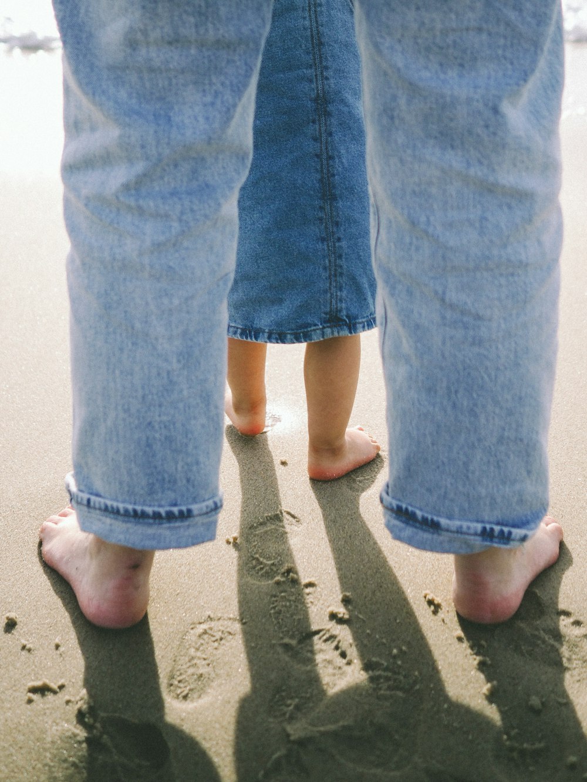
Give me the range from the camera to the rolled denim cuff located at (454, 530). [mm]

Its depth is about 1411mm.

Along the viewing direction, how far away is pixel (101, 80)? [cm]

It's 132.0cm away.

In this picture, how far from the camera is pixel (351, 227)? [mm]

Around 1807mm.

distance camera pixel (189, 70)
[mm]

Estimated at 1302mm.

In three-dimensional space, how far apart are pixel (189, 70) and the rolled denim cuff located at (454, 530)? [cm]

It's about 66.0cm.

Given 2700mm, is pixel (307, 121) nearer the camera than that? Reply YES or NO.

YES

